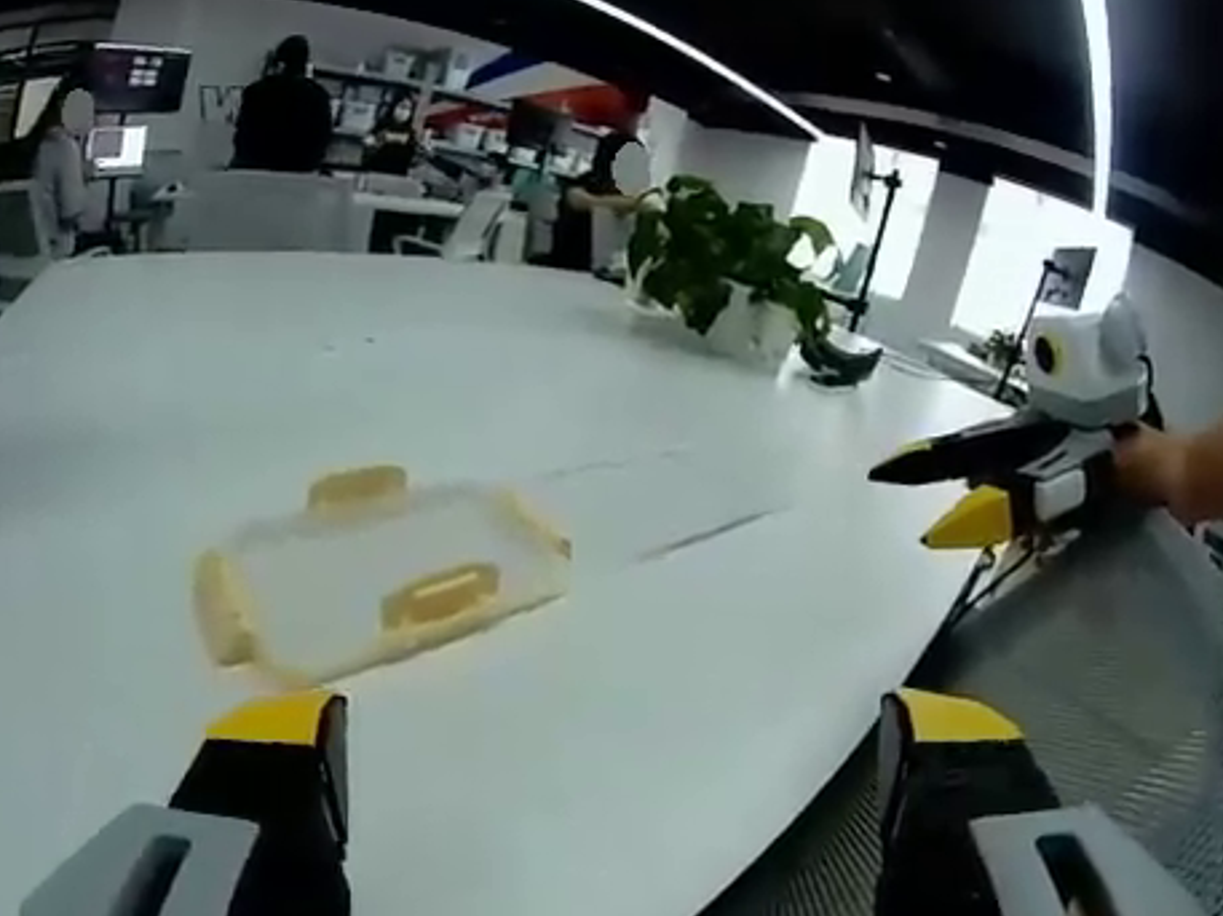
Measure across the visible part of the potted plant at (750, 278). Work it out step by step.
Physical size ≈ 34.8 cm
Edge pixels: (632, 234), (825, 307)
Size in the image = √((825 - 632)² + (307 - 234)²) = 206 px
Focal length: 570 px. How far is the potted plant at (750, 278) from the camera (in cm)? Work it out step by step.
Distance from the camera = focal length × physical size / size in the image = 570 × 34.8 / 206 = 96.3 cm
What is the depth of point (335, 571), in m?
0.255
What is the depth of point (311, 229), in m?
1.267
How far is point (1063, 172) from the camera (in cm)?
349.9
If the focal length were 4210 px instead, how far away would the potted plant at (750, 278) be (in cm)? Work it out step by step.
Distance from the camera = focal length × physical size / size in the image = 4210 × 34.8 / 206 = 711.2 cm
